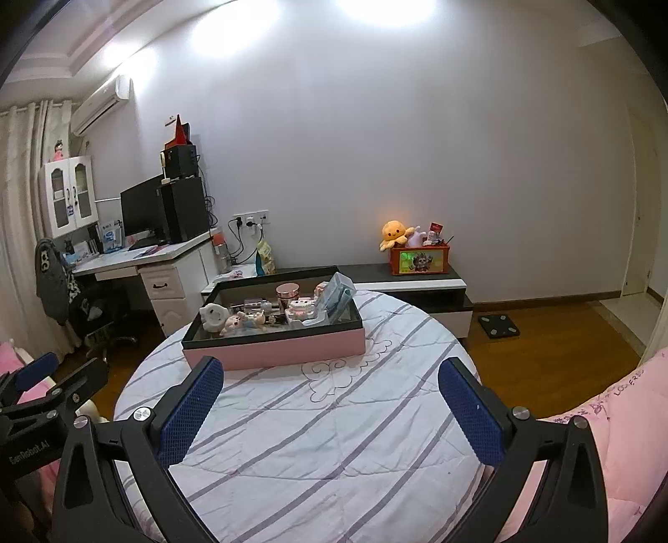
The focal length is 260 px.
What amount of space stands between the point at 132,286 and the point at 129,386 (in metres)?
2.149

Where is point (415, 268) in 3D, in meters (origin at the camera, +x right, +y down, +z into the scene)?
(0.479, -0.100, 1.380)

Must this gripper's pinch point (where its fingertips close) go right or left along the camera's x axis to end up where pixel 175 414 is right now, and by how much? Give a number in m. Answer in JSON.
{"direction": "left", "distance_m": 0.050}

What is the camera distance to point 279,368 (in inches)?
14.55

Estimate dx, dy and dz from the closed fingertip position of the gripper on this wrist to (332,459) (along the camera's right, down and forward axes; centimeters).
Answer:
(0.2, 14.1, 9.2)

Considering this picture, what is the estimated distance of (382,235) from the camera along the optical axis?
154.2cm

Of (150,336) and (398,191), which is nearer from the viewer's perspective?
(398,191)

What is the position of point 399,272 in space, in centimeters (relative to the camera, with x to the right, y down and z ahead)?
(39.2, -7.7, 140.4)

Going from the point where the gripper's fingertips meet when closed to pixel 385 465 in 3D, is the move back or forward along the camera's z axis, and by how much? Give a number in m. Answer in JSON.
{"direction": "forward", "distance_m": 0.078}

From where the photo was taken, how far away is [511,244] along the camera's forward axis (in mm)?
1440

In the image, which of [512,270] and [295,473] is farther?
[512,270]

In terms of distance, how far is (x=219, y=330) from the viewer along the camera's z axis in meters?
0.434

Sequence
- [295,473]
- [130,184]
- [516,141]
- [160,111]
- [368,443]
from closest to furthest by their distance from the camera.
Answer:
[295,473] < [368,443] < [516,141] < [160,111] < [130,184]

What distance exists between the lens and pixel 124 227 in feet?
4.930

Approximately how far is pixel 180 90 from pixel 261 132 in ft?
2.666

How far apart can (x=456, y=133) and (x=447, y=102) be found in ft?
0.684

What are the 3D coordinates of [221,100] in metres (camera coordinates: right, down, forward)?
(-0.698, -1.214, 1.243)

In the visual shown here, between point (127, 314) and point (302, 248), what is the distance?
58.99 inches

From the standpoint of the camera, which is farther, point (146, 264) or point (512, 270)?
point (512, 270)

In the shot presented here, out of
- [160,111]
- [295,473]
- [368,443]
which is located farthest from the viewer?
[160,111]

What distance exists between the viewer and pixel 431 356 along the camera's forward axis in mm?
348

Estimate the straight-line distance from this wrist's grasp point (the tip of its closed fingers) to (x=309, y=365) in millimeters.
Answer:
254

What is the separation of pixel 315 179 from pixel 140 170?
4.700 feet

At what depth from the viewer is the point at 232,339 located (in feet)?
1.147

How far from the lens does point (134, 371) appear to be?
4.434 ft

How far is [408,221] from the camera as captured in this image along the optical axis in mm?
1484

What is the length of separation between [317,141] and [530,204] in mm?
1484
